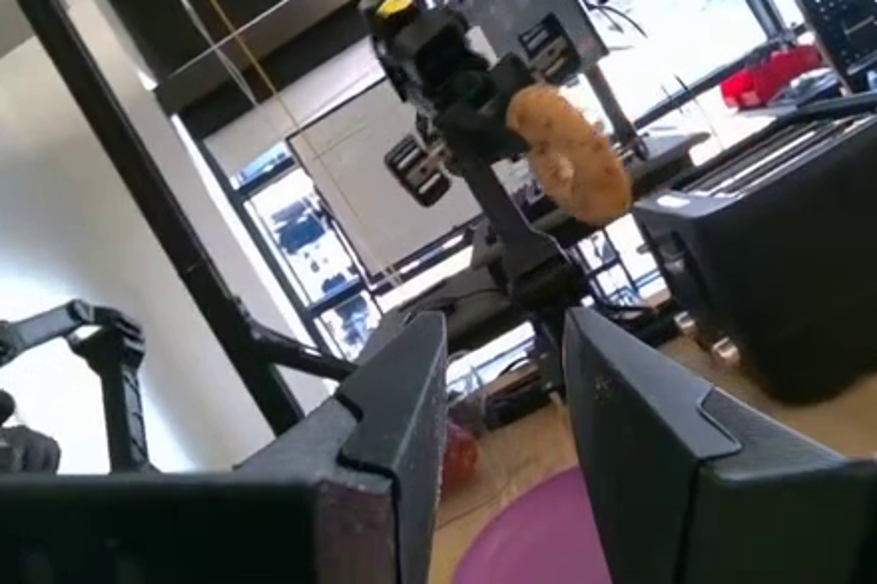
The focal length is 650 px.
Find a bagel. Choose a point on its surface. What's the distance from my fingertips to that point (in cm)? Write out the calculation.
Where the fingertips would meet: pixel (507, 337), depth: about 10.9 cm
Bagel: pixel (577, 166), depth: about 41.1 cm
Forward = object depth - fingertip depth = 41.1 - 10.9 = 30.2 cm
Right of the fingertips: about 7.3 cm
Down from the fingertips: about -5.7 cm
Straight-line distance = sqrt(forward^2 + right^2 + down^2) = sqrt(30.2^2 + 7.3^2 + (-5.7)^2) = 31.6 cm
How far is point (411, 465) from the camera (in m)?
0.07
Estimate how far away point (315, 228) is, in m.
3.75
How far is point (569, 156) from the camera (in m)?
0.41
